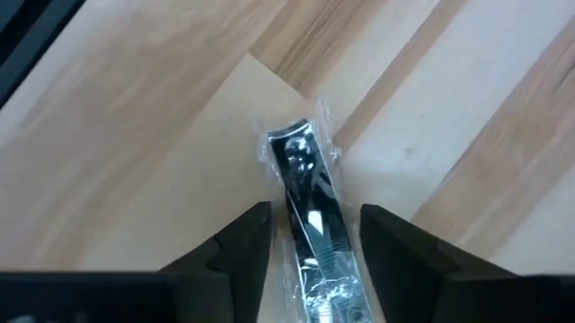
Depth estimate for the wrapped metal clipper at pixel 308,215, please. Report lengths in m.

Around 0.103 meters

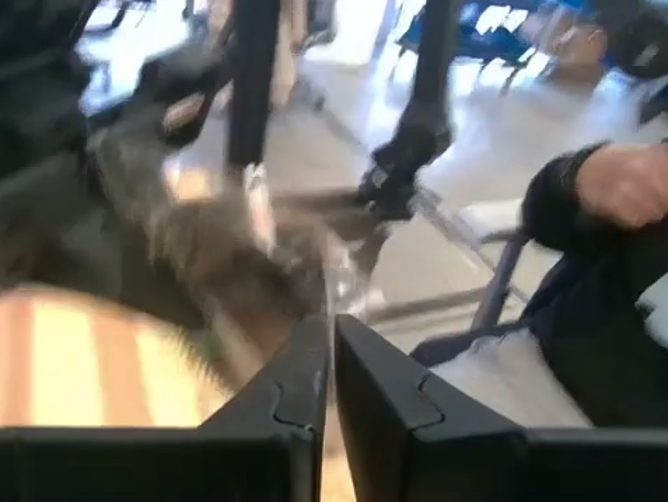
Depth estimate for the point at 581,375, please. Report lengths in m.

Around 0.726 meters

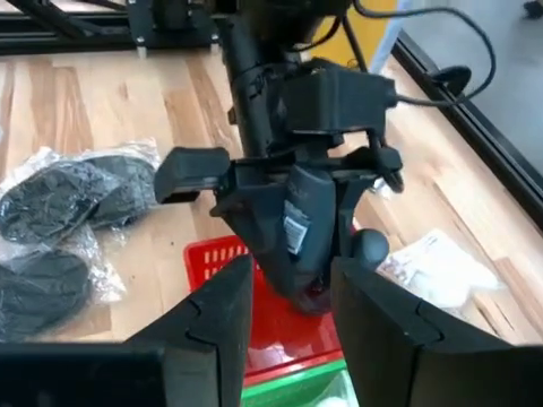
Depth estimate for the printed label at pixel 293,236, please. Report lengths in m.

Around 0.234 meters

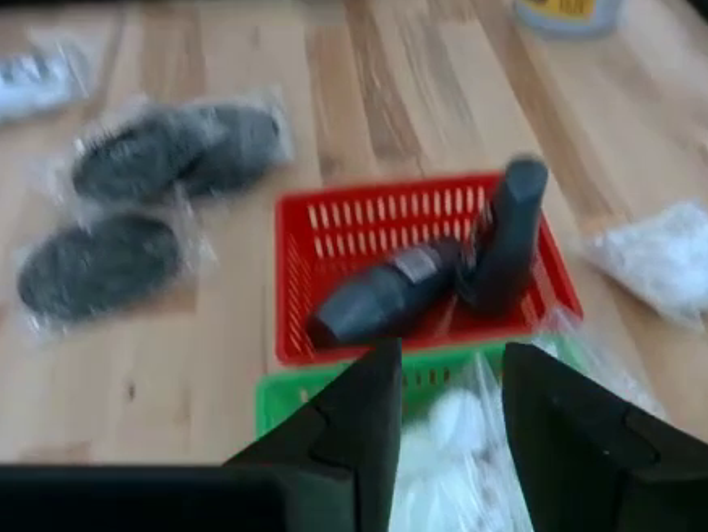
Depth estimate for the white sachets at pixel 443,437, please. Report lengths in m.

Around 0.226 meters

